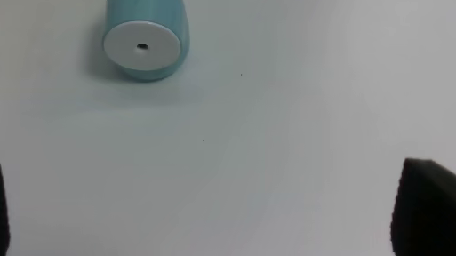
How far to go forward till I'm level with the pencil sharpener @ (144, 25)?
Roughly 27.3 centimeters.
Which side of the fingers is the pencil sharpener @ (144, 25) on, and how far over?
Left: 2.9 centimeters.
